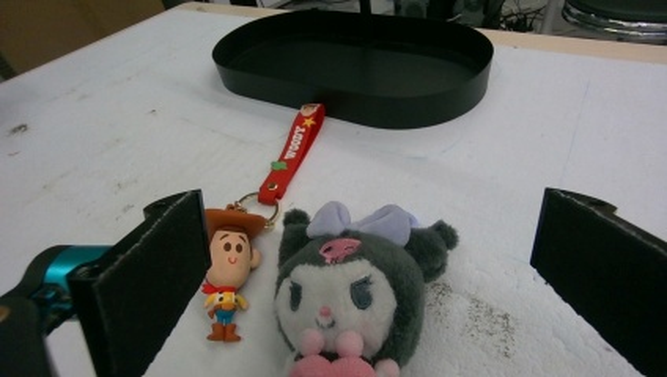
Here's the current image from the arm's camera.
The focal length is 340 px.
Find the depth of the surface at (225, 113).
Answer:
roughly 327 millimeters
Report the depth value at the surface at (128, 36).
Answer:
roughly 554 millimeters
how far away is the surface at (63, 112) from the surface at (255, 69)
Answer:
roughly 224 millimeters
